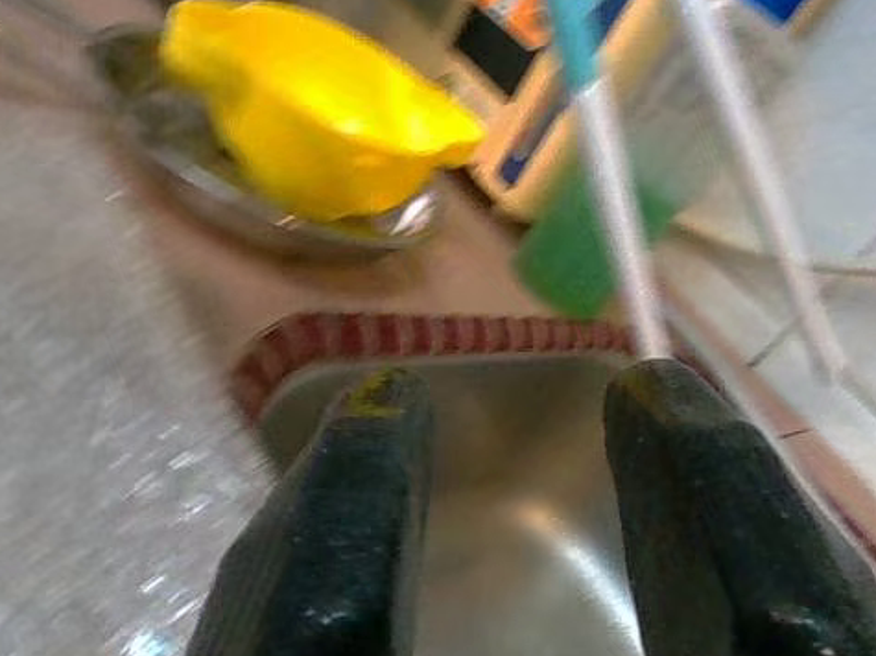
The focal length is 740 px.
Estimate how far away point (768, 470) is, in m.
0.068
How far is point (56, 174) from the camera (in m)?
0.244
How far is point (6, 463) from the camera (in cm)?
15.5
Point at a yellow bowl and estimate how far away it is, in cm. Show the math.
Position in the image: (338, 131)
Edge pixels: (172, 11), (417, 189)
Apparent size = sqrt((417 - 172)^2 + (189 - 11)^2) = 303 px
Actual size: about 12.0 cm
Depth = focal length * actual size / apparent size = 740 * 12.0 / 303 = 29.3 cm
